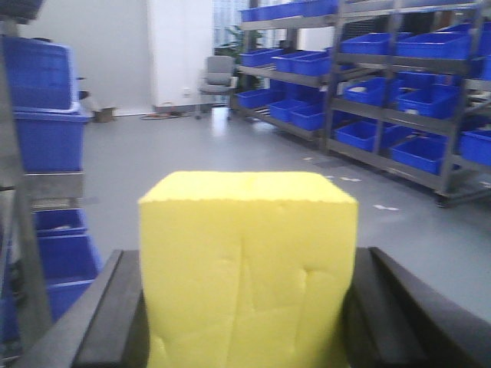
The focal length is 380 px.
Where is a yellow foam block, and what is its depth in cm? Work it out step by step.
Position in the image: (247, 268)
Opposite edges: (141, 269), (353, 269)
Apparent size = 353 - 141 = 212 px
Physical size ≈ 4.9 cm
Distance from the camera = focal length · physical size / apparent size = 380 · 4.9 / 212 = 8.8 cm
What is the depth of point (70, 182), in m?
0.975
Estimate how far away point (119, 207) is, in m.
2.373
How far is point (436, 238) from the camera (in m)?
2.024
